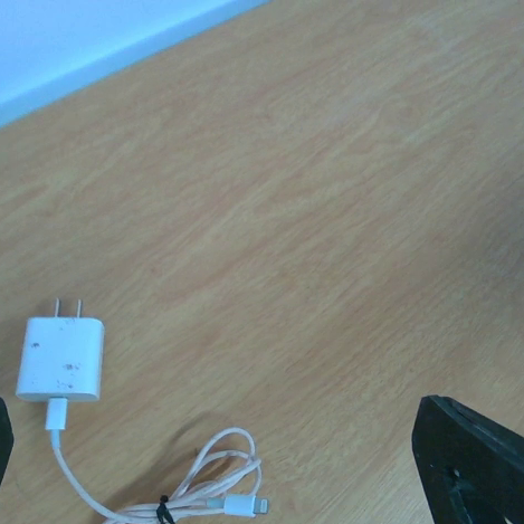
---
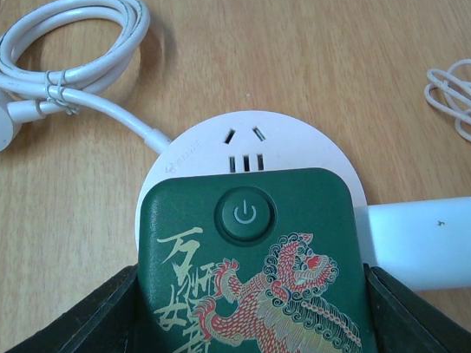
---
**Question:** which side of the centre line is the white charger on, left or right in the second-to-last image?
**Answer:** Left.

